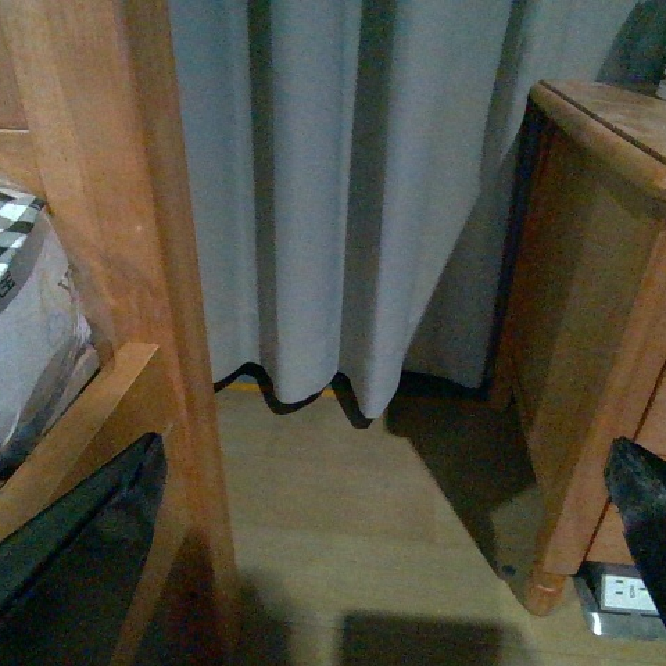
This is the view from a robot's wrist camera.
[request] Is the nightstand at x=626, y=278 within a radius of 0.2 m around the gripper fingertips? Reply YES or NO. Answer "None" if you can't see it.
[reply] NO
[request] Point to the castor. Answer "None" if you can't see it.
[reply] None
